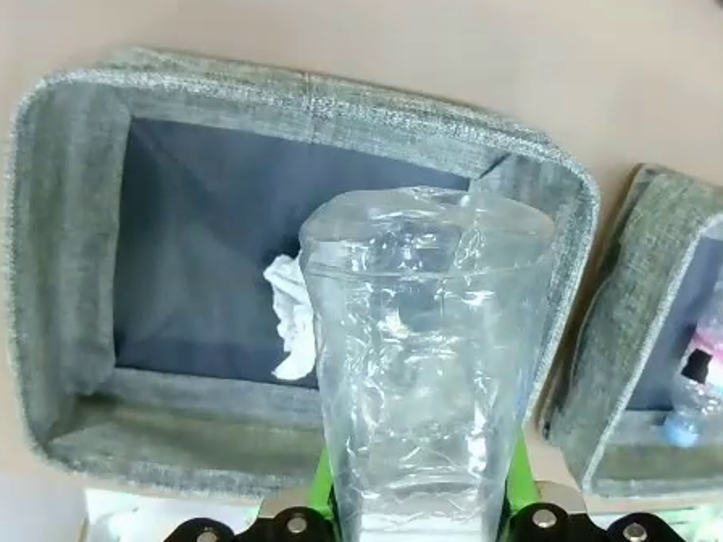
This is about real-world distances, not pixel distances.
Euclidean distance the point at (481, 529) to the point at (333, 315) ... 5.4 centimetres
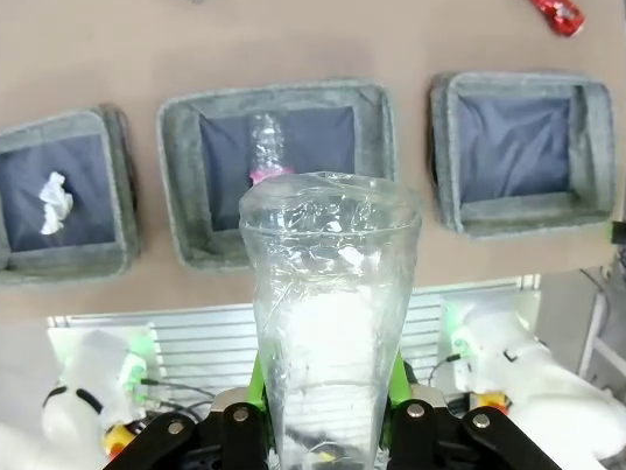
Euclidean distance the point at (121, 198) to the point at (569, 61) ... 70.9 centimetres
